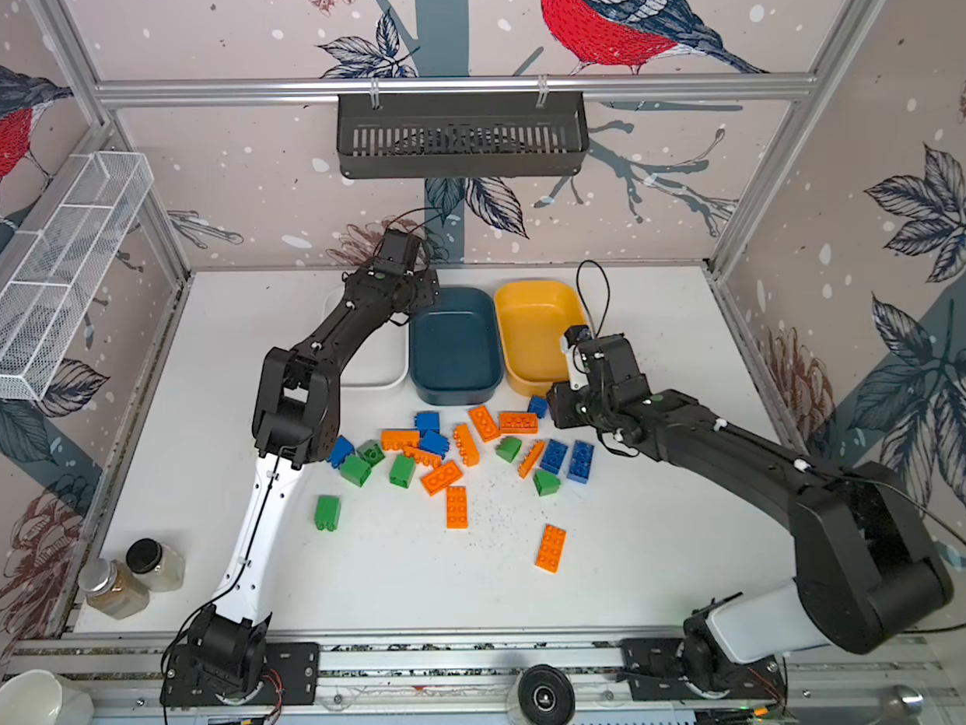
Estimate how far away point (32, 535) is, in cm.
81.8
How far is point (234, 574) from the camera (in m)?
0.663
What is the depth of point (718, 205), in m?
1.165
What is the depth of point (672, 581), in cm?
83.2
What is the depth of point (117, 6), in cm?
86.3
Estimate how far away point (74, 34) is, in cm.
87.3
